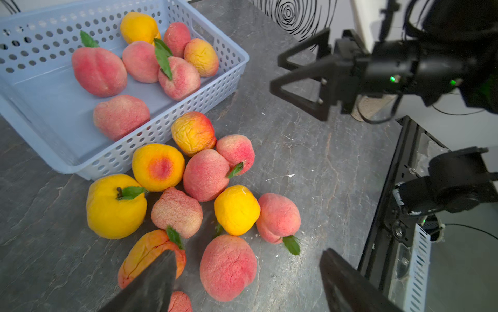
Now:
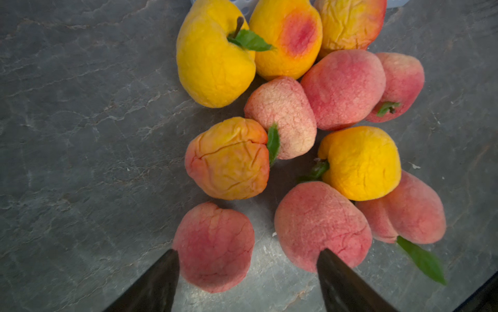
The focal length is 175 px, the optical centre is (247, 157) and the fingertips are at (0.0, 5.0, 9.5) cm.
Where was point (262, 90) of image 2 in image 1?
[153, 209]
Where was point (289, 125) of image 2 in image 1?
[176, 221]
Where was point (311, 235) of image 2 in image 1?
[213, 278]
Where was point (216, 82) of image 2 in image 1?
[119, 227]
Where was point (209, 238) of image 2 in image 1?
out of view
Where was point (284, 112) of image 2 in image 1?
[170, 216]
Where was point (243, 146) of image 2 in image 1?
[151, 254]
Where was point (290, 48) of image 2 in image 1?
[160, 177]
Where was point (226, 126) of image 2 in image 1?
[136, 247]
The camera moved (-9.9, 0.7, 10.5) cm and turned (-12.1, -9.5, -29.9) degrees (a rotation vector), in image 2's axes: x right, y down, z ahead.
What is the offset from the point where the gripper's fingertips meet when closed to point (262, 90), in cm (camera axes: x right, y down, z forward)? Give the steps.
In image 1: (153, 209)
Lens distortion: small
With the camera's turn undone = (153, 209) rotated by (12.1, 9.5, 29.9) degrees = (184, 128)
Parallax in x = 184 - 262 = -78 px
Pixels from centre = 184 - 247 = -63 px
Depth = (focal length * move right - pixels from centre * move ahead) / parallax = (175 * (-9.9) - (-63) * 10.5) / (-78) = (-1732.5 - (-661.5)) / (-78) = -1071 / (-78) = 13.7 cm
Right of the camera ~ 1.2 cm
Down from the camera ~ -4.9 cm
Offset = (right, down, depth) - fingertips = (1.2, -4.9, 13.7) - (0.0, 5.0, 9.5) = (1.2, -9.9, 4.2) cm
Between the fingers? no
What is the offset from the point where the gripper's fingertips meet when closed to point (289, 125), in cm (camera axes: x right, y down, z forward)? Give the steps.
In image 1: (176, 221)
Lens distortion: small
With the camera's turn undone = (176, 221) rotated by (12.1, 9.5, 29.9) degrees = (197, 148)
Parallax in x = 197 - 289 = -92 px
Pixels from centre = 197 - 247 = -50 px
Depth = (focal length * move right - pixels from centre * move ahead) / parallax = (175 * (-9.9) - (-50) * 10.5) / (-92) = (-1732.5 - (-525)) / (-92) = -1207.5 / (-92) = 13.1 cm
Right of the camera ~ 3.1 cm
Down from the camera ~ -2.2 cm
Offset = (right, down, depth) - fingertips = (3.1, -2.2, 13.1) - (0.0, 5.0, 9.5) = (3.1, -7.2, 3.6) cm
Between the fingers? no
